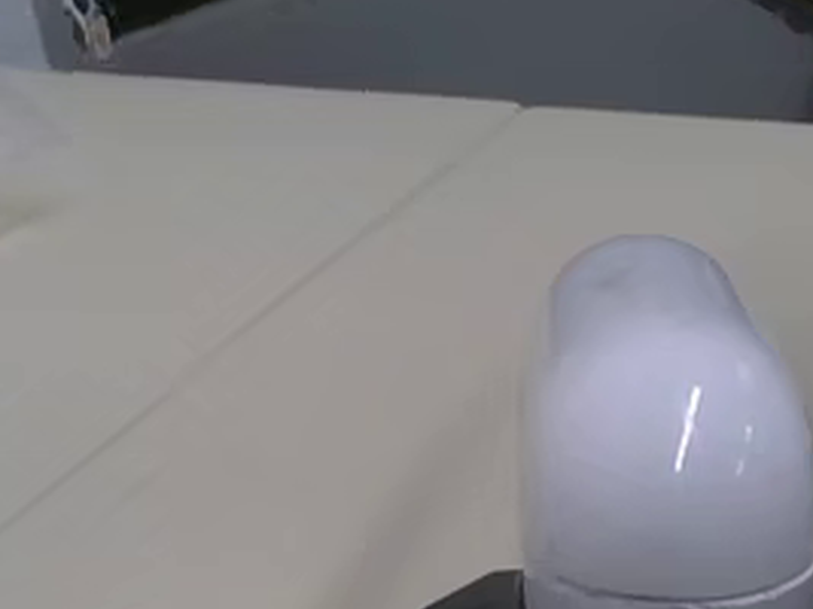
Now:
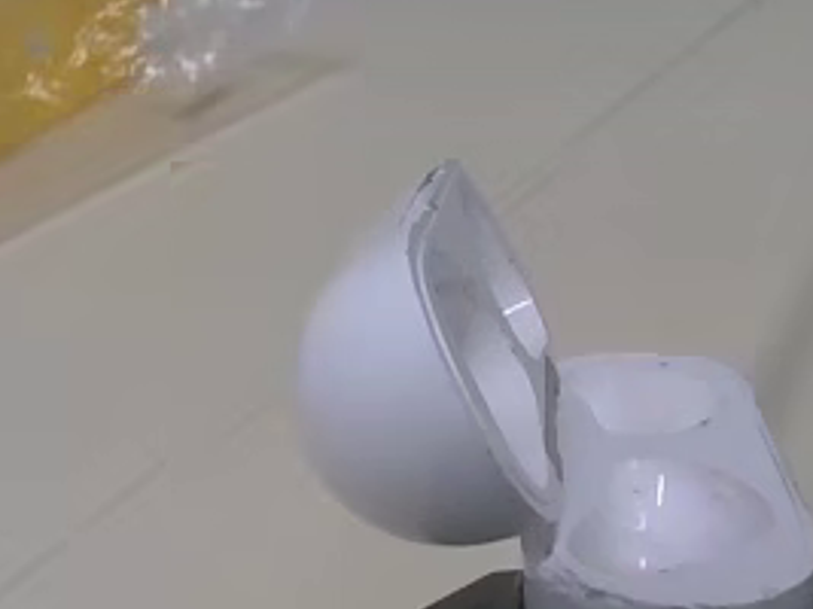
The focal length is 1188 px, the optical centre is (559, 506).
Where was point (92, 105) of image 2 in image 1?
out of view
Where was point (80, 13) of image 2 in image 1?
out of view
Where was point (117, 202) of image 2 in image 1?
out of view
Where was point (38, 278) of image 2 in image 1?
out of view
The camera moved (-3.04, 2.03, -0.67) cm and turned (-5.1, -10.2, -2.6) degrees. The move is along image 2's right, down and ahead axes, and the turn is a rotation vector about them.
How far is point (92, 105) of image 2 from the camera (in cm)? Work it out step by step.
In image 1: out of view, so can't triangulate
Depth by eye ≈ 48.1 cm
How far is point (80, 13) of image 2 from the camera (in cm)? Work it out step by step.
In image 1: out of view, so can't triangulate
Depth by eye ≈ 48.0 cm
